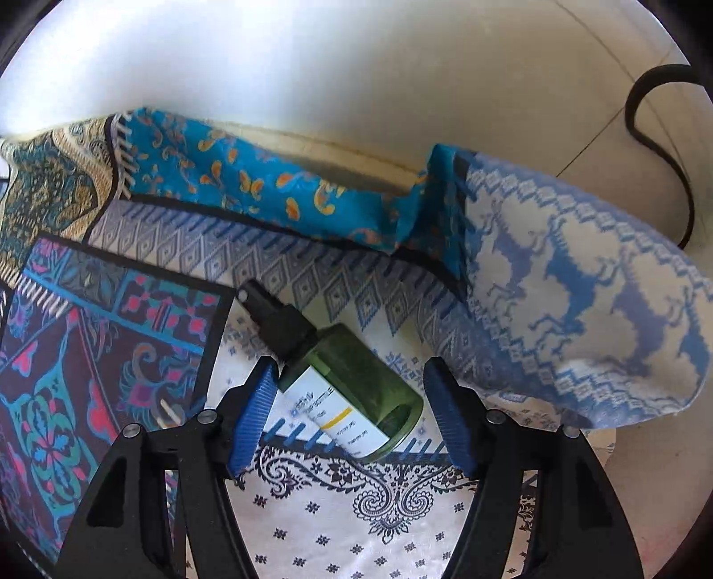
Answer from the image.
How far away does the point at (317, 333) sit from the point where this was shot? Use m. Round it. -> About 0.11 m.
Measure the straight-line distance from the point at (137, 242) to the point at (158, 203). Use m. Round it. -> About 0.03 m.
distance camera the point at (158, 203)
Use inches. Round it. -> About 5 in.
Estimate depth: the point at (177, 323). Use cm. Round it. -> About 12 cm.
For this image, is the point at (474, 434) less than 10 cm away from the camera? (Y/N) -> Y.
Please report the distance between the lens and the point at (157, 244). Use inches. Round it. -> About 5 in.
